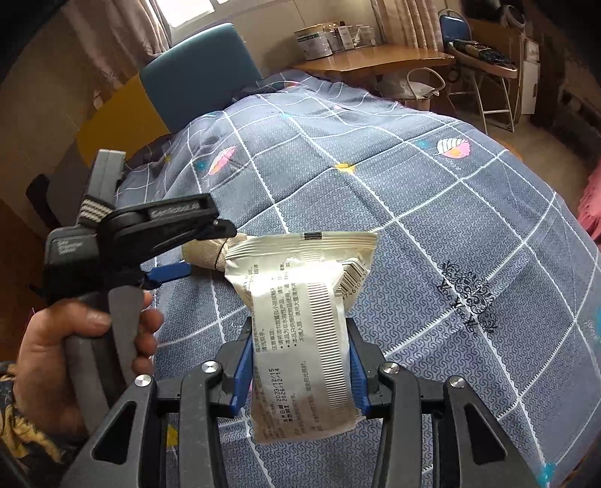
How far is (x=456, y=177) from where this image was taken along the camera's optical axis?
8.53 inches

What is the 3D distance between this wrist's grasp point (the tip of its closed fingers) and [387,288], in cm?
9.6

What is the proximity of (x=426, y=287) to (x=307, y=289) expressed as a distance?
129 mm

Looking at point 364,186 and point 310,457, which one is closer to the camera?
point 310,457

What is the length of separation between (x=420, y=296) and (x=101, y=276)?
232mm

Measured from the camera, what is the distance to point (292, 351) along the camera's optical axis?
0.094m

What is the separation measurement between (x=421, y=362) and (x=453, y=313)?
50mm

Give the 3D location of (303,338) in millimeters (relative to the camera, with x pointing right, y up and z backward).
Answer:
(2, -32, -95)

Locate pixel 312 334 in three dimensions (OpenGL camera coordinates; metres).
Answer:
(0.006, -0.031, -0.095)

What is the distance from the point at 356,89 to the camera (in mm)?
504

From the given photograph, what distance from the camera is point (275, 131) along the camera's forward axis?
1.114ft

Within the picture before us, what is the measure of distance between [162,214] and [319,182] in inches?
7.73

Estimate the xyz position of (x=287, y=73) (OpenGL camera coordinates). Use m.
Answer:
(-0.040, 0.698, -0.638)

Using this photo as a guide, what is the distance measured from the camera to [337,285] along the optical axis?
0.105 m

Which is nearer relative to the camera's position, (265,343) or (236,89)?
(265,343)

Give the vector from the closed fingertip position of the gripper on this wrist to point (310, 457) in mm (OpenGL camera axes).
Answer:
(9, -116, -3)

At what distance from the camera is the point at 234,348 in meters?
0.091

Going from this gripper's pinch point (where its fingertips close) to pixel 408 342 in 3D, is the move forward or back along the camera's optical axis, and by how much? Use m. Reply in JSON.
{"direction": "forward", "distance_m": 0.030}

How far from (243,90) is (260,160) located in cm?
54.3

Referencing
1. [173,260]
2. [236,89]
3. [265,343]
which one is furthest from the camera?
[236,89]

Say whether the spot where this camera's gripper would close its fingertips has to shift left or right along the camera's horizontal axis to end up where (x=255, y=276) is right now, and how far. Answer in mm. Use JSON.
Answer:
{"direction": "left", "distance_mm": 23}

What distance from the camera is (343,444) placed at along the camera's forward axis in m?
0.132

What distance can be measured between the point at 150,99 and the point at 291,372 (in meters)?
0.917

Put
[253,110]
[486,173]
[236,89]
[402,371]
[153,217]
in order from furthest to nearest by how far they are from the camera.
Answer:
[236,89]
[253,110]
[486,173]
[153,217]
[402,371]

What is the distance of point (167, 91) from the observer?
53.3 centimetres

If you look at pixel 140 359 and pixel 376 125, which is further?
pixel 376 125

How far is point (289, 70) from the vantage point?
0.649 meters
